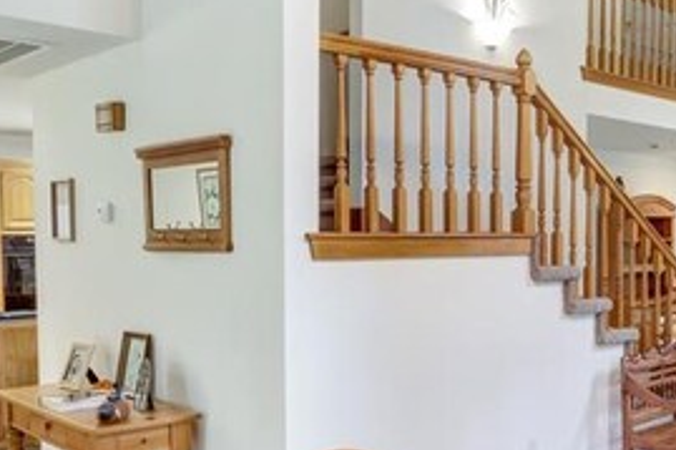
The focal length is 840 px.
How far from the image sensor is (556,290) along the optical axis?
13.4 ft

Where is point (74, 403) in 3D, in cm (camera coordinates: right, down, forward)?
(-111, 77, 389)

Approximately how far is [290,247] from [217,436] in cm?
91

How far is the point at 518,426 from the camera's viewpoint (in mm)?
3920

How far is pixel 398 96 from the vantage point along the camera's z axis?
11.5 feet

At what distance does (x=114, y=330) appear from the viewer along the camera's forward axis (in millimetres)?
4393

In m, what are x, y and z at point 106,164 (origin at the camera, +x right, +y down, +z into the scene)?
(-1.11, -0.30, 4.48)

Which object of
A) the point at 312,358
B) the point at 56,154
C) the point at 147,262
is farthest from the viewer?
the point at 56,154

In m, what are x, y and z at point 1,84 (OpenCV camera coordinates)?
(-2.11, -0.90, 5.95)

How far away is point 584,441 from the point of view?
421 cm

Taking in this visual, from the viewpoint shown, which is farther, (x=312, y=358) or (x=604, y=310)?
(x=604, y=310)

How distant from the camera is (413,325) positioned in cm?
356

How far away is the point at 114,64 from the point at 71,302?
52.6 inches

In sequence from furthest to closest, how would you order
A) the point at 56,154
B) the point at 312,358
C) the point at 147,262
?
the point at 56,154, the point at 147,262, the point at 312,358

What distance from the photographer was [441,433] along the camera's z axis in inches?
143

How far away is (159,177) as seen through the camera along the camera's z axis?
13.0 ft

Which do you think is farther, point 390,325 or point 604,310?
point 604,310

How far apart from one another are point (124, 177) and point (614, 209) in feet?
8.27

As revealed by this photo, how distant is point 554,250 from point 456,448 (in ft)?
3.77

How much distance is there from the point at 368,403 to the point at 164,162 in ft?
4.58

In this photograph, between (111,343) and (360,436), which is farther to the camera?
(111,343)

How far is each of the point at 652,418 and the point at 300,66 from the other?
2.80 m

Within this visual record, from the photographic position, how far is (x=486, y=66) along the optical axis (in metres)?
3.82
